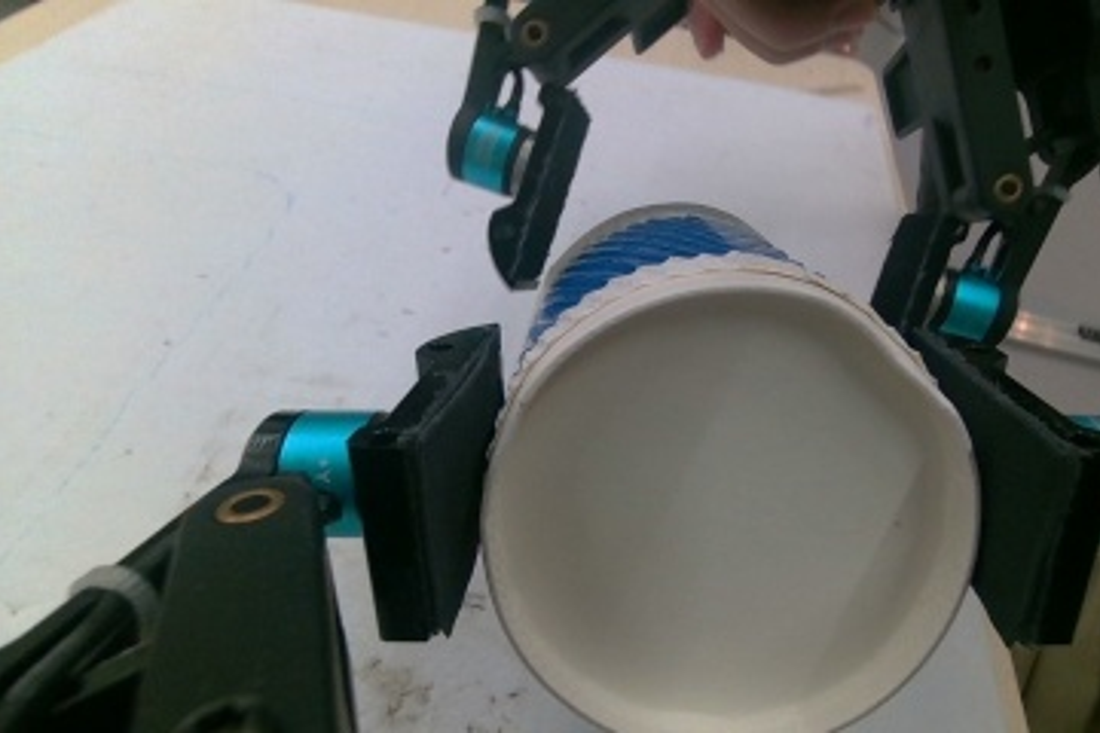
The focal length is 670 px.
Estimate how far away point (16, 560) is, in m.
0.194
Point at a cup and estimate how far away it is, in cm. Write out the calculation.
Pixel: (728, 505)
Opposite edges: (490, 468), (973, 468)
Apparent span = 973 − 490 = 483 px
Physical span ≈ 5.8 cm
Depth = focal length × physical span ÷ apparent span = 670 × 5.8 ÷ 483 = 8.0 cm
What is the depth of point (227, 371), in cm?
24.6
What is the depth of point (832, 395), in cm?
7.9
